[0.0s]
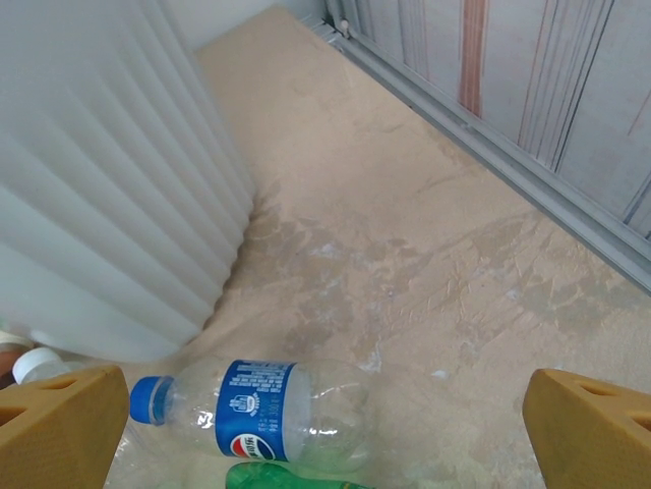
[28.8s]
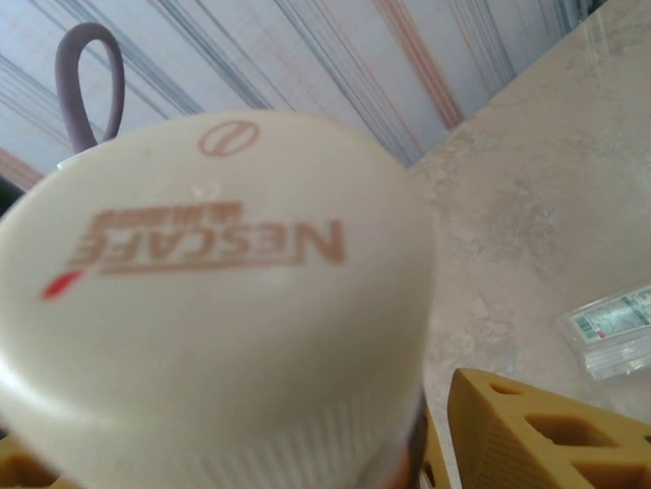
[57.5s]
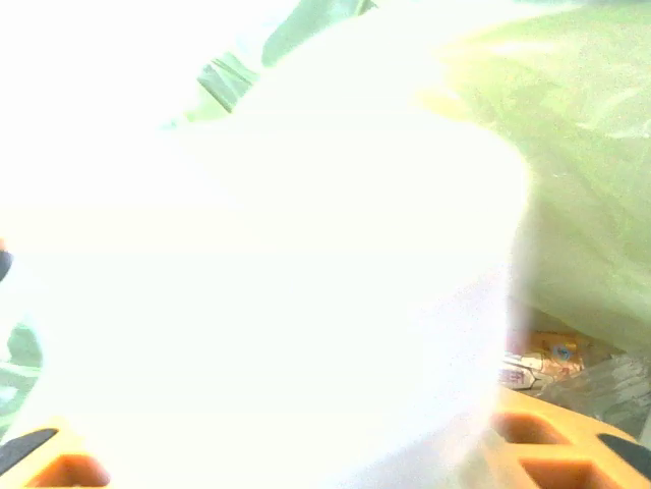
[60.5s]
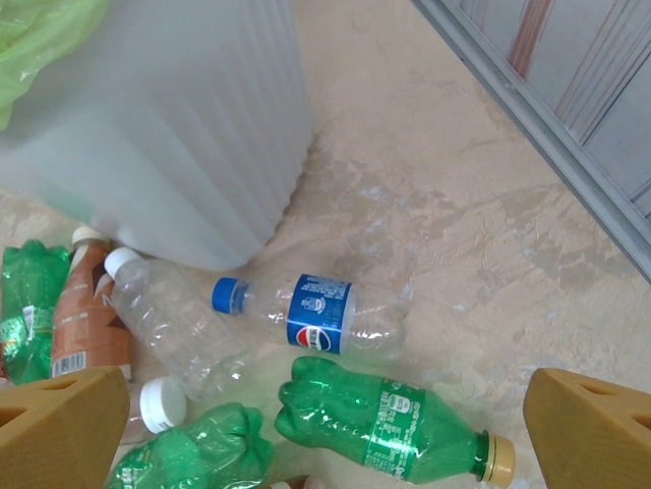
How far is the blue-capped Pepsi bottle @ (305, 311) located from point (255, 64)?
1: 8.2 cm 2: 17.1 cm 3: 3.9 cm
2
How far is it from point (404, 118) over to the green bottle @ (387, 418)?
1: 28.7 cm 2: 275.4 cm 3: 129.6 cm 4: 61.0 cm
1
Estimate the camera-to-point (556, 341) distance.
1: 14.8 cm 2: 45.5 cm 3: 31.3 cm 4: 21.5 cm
3
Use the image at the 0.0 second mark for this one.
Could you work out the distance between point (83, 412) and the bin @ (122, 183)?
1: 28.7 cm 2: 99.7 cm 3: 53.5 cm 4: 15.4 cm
4
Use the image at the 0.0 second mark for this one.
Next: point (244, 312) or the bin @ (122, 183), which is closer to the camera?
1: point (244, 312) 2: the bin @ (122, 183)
2
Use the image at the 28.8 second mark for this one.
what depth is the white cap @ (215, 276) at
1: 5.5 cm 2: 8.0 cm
1
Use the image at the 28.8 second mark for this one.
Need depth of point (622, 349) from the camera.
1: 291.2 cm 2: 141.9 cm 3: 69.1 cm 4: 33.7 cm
4
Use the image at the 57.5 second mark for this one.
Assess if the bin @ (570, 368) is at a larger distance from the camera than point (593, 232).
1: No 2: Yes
2
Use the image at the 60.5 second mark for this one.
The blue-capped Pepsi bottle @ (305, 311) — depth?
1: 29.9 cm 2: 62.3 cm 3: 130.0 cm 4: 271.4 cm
1
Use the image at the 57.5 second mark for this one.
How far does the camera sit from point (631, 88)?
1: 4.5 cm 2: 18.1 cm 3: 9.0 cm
3
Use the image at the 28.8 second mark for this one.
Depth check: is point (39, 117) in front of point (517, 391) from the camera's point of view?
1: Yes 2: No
2
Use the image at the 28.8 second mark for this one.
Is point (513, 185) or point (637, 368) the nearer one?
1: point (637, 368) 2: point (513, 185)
1
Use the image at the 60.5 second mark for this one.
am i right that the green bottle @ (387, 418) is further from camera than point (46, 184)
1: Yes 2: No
1
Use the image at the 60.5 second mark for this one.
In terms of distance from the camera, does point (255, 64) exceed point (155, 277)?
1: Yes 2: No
2
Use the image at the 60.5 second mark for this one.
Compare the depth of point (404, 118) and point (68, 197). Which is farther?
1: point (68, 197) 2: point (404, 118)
2
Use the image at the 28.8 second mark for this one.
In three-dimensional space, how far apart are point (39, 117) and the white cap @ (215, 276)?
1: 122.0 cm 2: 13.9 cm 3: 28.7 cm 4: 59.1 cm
4
